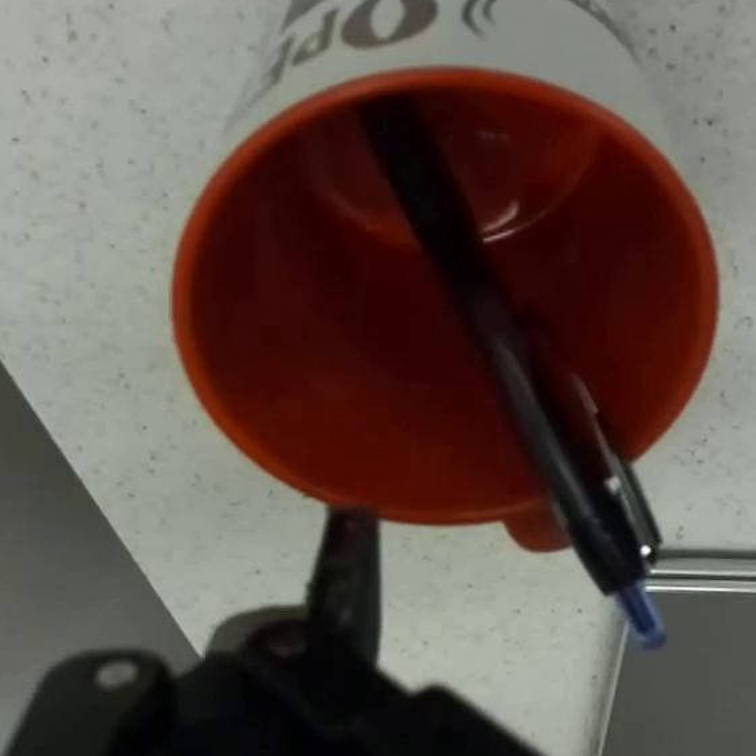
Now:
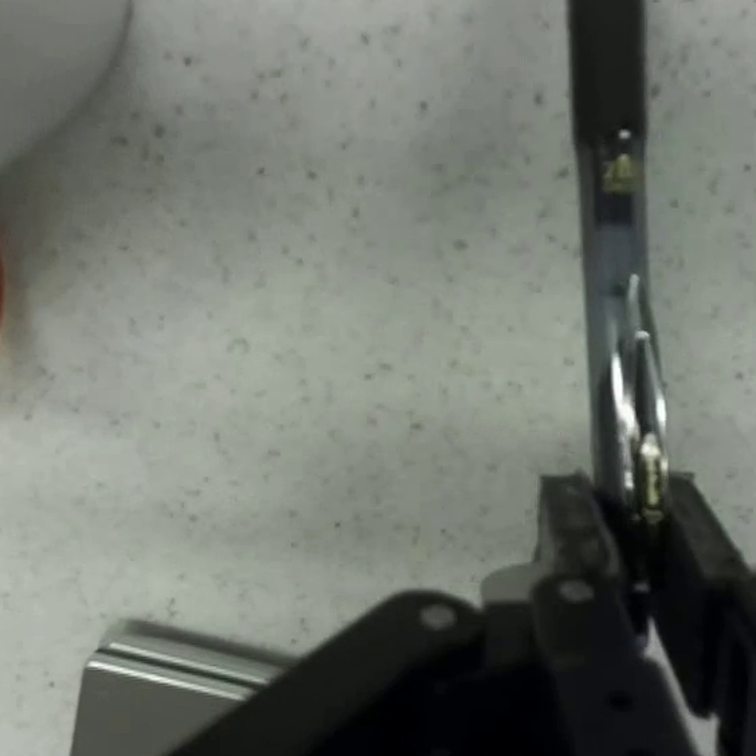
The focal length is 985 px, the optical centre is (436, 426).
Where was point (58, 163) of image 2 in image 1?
hidden
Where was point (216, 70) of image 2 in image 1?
[735, 123]
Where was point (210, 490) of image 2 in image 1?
[715, 436]
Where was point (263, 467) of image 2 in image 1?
out of view
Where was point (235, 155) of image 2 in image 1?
[748, 181]
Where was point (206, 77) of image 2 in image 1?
[726, 130]
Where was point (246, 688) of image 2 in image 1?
out of view
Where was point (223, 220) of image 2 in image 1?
[735, 232]
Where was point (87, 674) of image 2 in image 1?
hidden
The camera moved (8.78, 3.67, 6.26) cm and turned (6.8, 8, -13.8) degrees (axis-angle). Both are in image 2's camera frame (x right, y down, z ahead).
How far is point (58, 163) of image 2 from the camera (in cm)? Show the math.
In image 1: hidden, so can't triangulate
Depth by eye ≈ 19.0 cm
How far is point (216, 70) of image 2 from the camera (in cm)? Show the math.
In image 1: (735, 123)
Lens distortion: small
With the camera's turn undone = (735, 123) rotated by (-6.8, -8, 13.8) degrees = (631, 313)
Shift in x = 631 - 216 = 415 px
Pixels from centre = 631 - 436 = 195 px
Depth = (focal length * move right - pixels from centre * move ahead) / shift = (985 * 8.78 - 195 * 6.26) / 415 = (8648.3 - 1220.7) / 415 = 7427.6 / 415 = 17.9 cm
